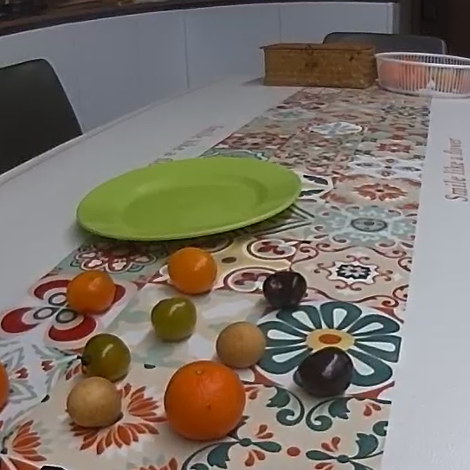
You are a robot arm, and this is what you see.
Between the white basket at (406,73) and the image centre, which has the larger pixel x-coordinate, the centre or the object?
The object
Would the test x > width / 2 evaluate to true for the white basket at (406,73)?
Yes
